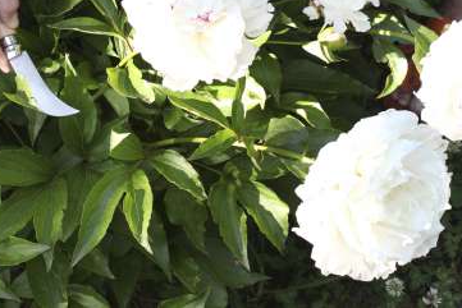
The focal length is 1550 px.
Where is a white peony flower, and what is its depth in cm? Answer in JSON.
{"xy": [375, 197], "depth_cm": 154.6}
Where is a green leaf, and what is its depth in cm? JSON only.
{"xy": [100, 210], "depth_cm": 169.4}
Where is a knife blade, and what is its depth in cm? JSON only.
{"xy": [33, 81], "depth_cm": 170.3}
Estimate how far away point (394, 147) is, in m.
1.56
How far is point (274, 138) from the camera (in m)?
1.73
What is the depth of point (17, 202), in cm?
172.9
